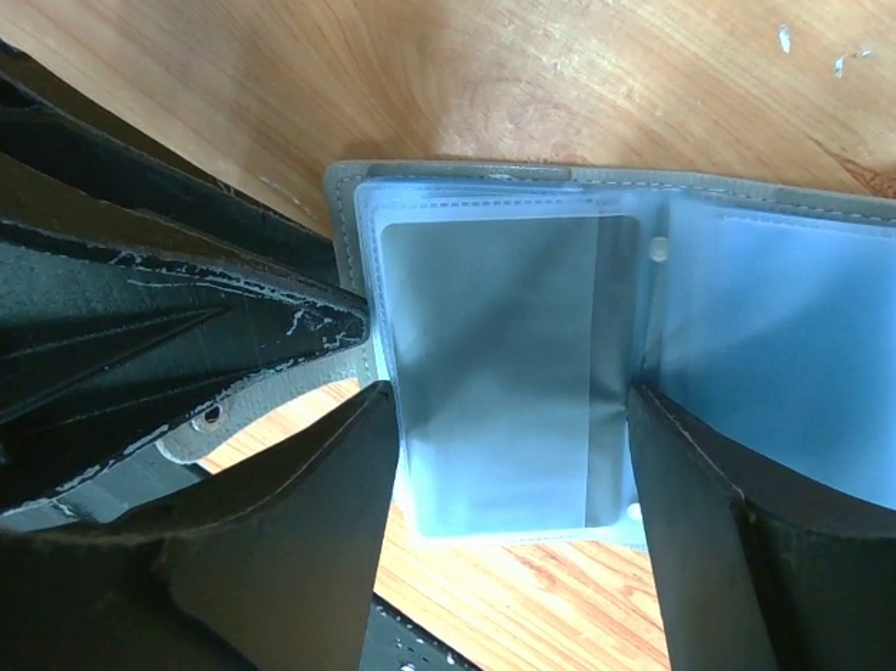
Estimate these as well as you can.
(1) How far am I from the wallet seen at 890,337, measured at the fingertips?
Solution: Approx. 3.3 inches.
